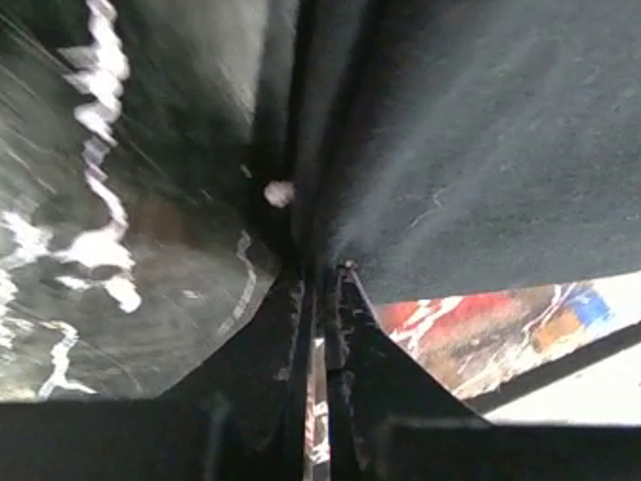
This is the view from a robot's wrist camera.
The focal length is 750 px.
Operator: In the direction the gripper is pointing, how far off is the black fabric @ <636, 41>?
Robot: 2 centimeters
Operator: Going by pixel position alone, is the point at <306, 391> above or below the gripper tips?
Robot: below
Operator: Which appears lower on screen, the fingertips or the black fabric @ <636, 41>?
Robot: the fingertips
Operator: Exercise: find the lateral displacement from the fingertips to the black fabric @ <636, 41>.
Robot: right: 5 centimeters
